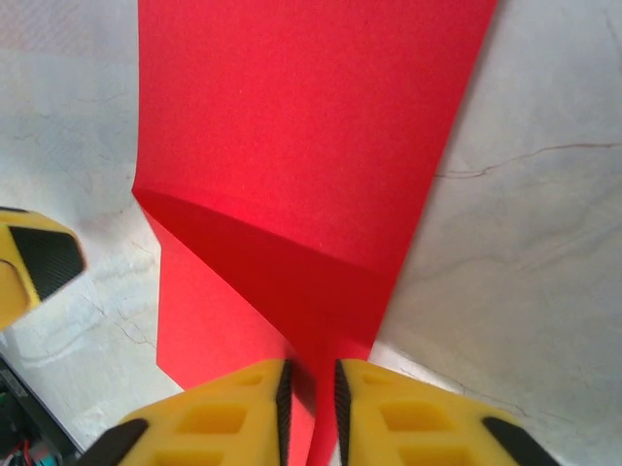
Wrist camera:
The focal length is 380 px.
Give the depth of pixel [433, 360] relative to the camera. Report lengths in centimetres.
9.6
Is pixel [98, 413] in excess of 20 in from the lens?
No
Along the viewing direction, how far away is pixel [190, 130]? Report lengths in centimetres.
12.6
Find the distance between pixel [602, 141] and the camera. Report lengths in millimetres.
66
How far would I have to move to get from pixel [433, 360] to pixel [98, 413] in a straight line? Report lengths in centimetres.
24.5
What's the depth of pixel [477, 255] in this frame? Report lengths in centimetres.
8.3
